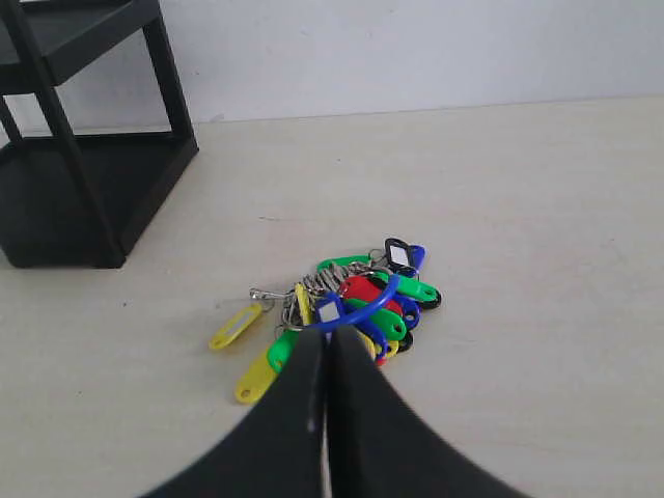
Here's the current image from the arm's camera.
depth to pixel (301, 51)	627 mm
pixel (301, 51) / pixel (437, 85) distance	173 mm
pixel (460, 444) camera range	291 mm
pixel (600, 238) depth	425 mm
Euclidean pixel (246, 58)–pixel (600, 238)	447 mm
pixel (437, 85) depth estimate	638 mm
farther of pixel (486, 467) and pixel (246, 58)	pixel (246, 58)
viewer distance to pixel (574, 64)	611 mm
